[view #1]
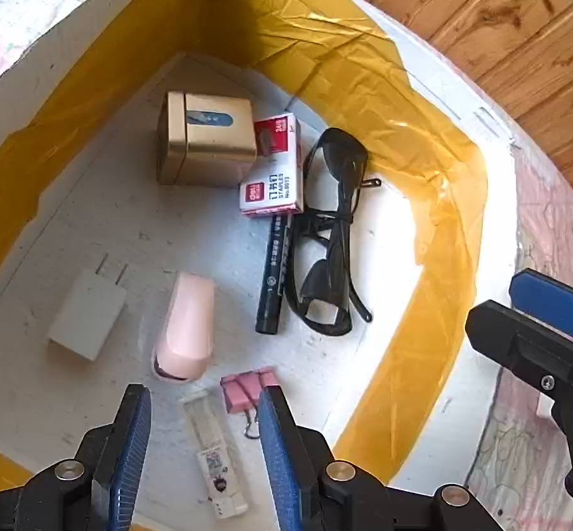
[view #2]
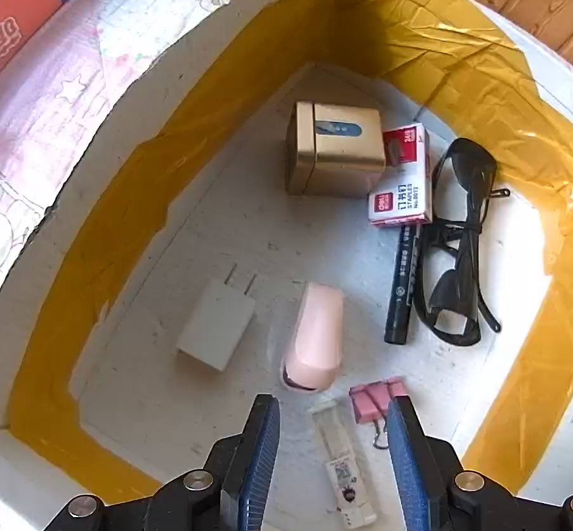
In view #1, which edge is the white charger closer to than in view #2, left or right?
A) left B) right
A)
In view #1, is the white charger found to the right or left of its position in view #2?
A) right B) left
B)
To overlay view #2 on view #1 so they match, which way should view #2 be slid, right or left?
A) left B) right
A)
